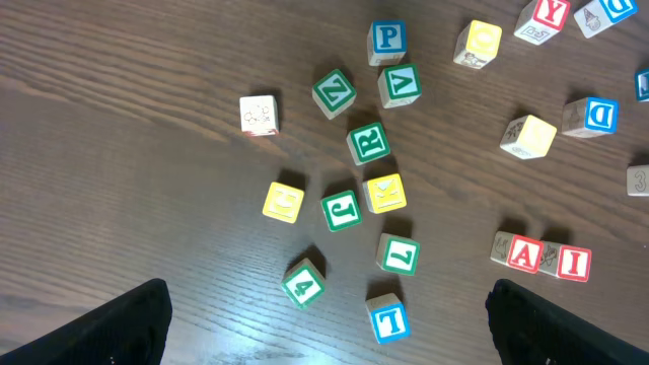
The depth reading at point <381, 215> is 12.7 inches.
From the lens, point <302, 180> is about 12.6 inches away.
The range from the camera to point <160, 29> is 12.6 inches.
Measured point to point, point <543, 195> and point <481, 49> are 6.2 inches apart.
